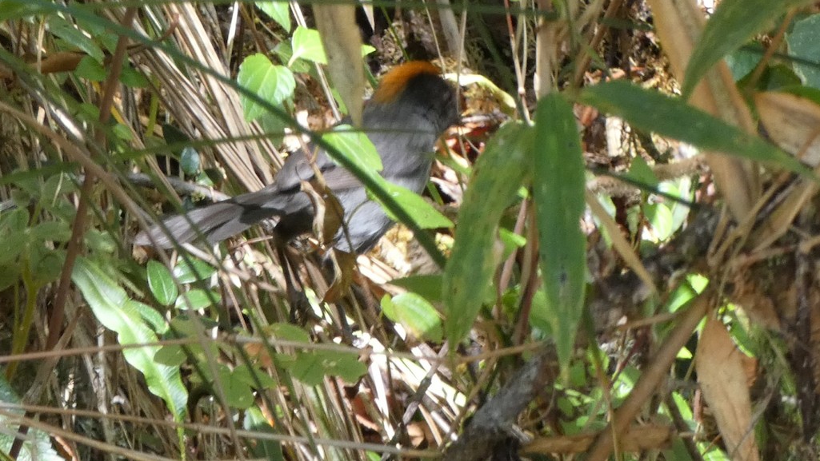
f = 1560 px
The dead leaf on ground at (732, 404) is how far from the camera, in cm?
Answer:
82.8 cm, roughly.
How far is the pointed green leaf at (683, 123) from the broad green leaf at (561, 217), in cm?
Answer:
Looks like 7.1 cm.
Need depth of the pointed green leaf at (683, 123) from the camera. (in cm)
Answer:
It's about 71.7 cm away.
What's the z-distance of the broad green leaf at (561, 217) from the camera, in cm?
Answer:
71.7 cm from the camera.
What is the depth value of the surface at (770, 279), in cm?
Answer:
Its depth is about 80.3 cm.
